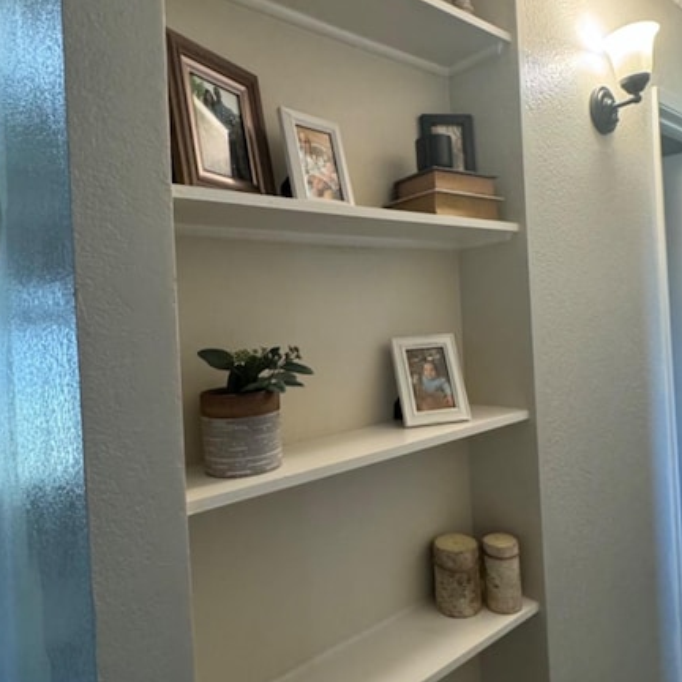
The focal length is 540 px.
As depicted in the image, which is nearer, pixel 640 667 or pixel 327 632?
pixel 327 632

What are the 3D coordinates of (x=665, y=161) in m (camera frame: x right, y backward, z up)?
(1.41, -2.24, 0.78)

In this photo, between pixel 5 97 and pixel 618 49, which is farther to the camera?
pixel 618 49

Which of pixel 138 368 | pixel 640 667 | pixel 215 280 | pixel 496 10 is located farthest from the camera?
pixel 640 667

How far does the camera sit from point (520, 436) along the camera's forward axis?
4.26 ft

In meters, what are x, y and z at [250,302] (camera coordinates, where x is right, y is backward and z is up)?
(-0.18, -1.06, 0.08)

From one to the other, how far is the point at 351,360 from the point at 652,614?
4.23 feet

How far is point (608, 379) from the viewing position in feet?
4.84

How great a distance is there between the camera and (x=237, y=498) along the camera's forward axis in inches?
32.0

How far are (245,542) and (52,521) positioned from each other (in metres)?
0.35

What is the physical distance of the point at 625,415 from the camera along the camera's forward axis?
1.54 meters

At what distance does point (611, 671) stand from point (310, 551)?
3.21ft

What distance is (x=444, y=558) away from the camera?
1284mm

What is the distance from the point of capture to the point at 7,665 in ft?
5.18

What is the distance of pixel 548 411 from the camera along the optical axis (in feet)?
4.25

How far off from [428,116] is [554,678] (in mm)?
1388

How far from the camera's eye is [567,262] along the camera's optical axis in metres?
1.36

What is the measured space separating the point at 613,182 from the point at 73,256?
1.45 m

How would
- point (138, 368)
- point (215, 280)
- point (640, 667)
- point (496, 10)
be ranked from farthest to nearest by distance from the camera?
point (640, 667) > point (496, 10) > point (215, 280) > point (138, 368)

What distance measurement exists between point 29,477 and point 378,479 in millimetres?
707

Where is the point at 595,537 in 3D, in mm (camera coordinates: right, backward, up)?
(680, -1430, -520)

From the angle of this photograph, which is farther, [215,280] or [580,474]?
[580,474]

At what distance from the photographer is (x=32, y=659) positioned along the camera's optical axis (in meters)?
1.14
